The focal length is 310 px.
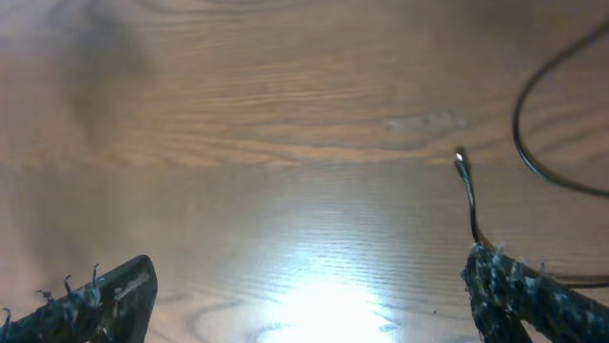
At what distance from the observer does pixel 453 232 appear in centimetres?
32.5

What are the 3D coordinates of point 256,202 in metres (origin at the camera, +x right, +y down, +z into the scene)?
(-0.058, 0.041, 0.396)

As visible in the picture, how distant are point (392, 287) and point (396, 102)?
8.11 inches

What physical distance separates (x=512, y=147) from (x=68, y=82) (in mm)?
637

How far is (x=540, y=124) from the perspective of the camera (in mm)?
300

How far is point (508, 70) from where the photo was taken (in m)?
0.31

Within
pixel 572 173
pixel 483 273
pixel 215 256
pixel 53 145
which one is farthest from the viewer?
pixel 53 145

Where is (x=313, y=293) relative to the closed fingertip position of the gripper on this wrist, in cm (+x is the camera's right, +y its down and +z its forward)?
(1.5, 11.5, 27.9)

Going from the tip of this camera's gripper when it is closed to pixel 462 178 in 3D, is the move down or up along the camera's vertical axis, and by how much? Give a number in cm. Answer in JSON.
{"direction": "up", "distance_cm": 2.6}

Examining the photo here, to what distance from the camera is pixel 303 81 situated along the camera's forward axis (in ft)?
1.23

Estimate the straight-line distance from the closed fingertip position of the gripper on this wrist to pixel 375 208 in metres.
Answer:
0.27

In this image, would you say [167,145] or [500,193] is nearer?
[500,193]

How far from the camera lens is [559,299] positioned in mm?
66

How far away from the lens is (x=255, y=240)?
39.7cm

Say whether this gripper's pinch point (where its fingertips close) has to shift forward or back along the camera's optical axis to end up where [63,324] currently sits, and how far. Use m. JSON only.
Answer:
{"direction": "back", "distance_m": 0.034}

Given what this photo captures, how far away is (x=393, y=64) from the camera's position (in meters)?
0.34

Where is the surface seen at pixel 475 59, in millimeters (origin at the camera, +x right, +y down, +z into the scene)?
(180, -114, 317)

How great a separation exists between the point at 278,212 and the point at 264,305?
0.12 m

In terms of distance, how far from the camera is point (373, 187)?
0.35 meters

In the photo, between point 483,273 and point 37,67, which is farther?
point 37,67

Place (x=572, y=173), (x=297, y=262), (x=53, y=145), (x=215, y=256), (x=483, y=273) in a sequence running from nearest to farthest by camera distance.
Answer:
(x=483, y=273), (x=572, y=173), (x=297, y=262), (x=215, y=256), (x=53, y=145)

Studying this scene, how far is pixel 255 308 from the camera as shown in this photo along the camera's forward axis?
0.40m

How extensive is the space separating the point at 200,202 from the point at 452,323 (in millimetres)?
336

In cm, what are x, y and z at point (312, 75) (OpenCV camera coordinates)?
(1.3, -11.4, 37.2)

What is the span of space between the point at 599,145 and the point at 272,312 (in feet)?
1.28

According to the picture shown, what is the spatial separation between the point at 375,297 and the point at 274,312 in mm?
129

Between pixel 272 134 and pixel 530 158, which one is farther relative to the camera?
pixel 272 134
